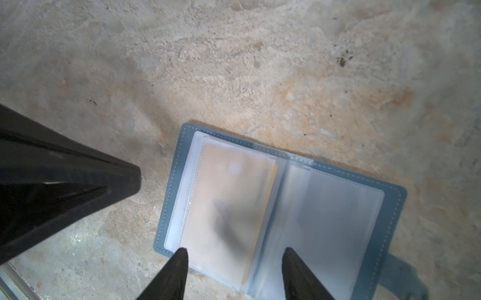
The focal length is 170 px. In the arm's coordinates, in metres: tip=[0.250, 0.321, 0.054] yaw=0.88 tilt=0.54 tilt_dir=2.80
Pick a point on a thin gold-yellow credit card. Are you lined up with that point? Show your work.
Thin gold-yellow credit card: pixel (228, 202)
Where the gripper would land: (238, 237)
Gap right in the image: about -0.007 m
Gap up in the image: about 0.023 m
Image right, in the arm's axes = (cos(yaw), sin(yaw)) = (cos(0.88), sin(0.88)) = (0.637, 0.771)
Image up, in the arm's axes = (-sin(yaw), cos(yaw)) = (-0.771, 0.637)
Move = gap right * image right + gap up * image up = -0.007 * (0.637, 0.771) + 0.023 * (-0.771, 0.637) = (-0.022, 0.009) m
New position = tip + move = (0.250, 0.321) + (-0.022, 0.009) = (0.228, 0.330) m
Distance to move = sqrt((-0.022)^2 + 0.009^2) = 0.024 m
Lined up (within 0.02 m)? 0.024 >= 0.02, so no
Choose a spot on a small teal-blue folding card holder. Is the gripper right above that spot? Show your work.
Small teal-blue folding card holder: pixel (390, 207)
Where the gripper would land: (238, 237)
Gap right in the image: about 0.097 m
Gap up in the image: about 0.023 m
Image right, in the arm's axes = (cos(yaw), sin(yaw)) = (cos(0.88), sin(0.88)) = (0.637, 0.771)
Image up, in the arm's axes = (-sin(yaw), cos(yaw)) = (-0.771, 0.637)
Move = gap right * image right + gap up * image up = 0.097 * (0.637, 0.771) + 0.023 * (-0.771, 0.637) = (0.044, 0.089) m
New position = tip + move = (0.250, 0.321) + (0.044, 0.089) = (0.294, 0.410) m
Distance to move = sqrt(0.044^2 + 0.089^2) = 0.099 m
Lined up (within 0.02 m)? 0.099 >= 0.02, so no
